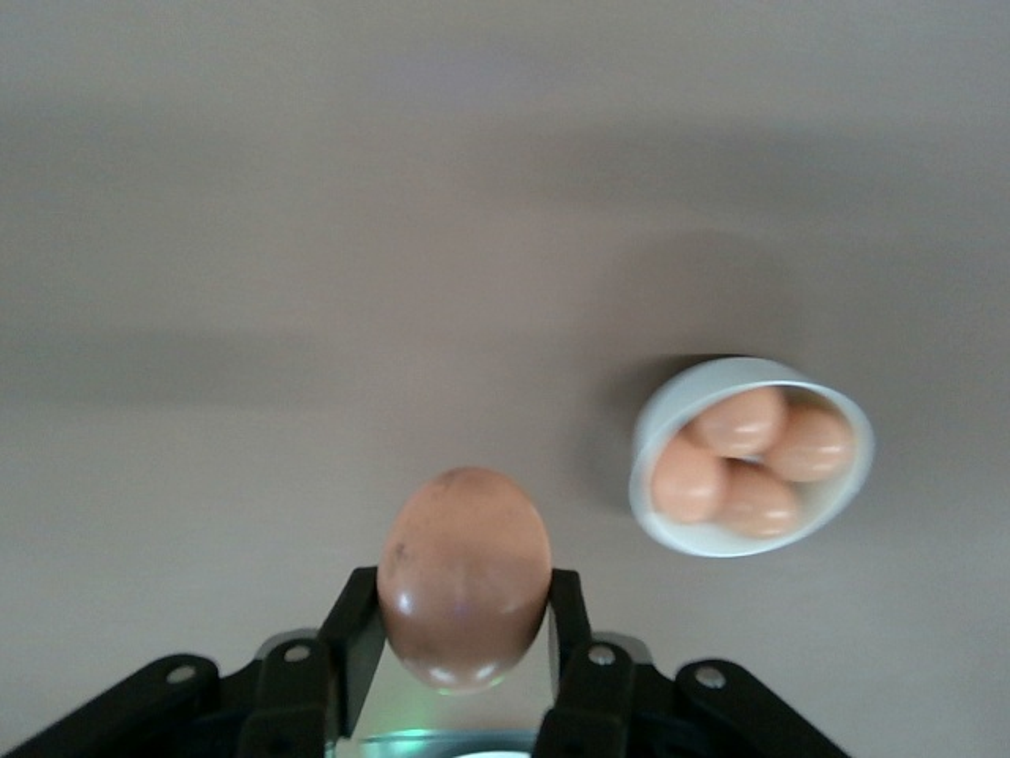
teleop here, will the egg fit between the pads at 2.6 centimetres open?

No

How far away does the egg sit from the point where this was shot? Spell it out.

Thirteen centimetres

